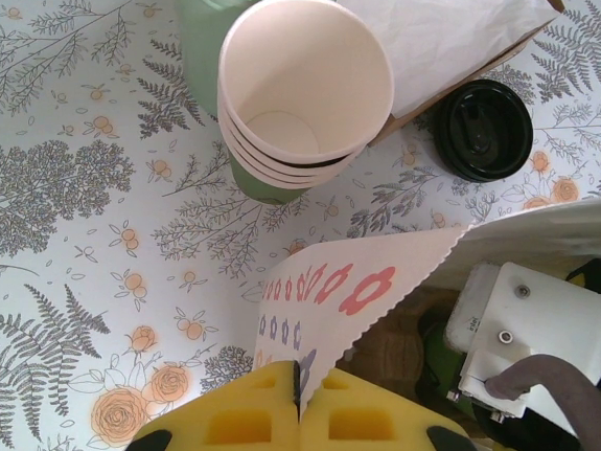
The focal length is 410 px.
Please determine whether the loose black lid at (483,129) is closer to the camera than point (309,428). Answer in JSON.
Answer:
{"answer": false}
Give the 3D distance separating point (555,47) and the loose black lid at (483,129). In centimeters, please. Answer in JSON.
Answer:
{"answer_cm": 15.3}
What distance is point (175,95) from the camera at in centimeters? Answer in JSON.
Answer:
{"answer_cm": 34.7}
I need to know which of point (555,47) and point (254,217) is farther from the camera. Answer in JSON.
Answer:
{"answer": "point (555,47)"}
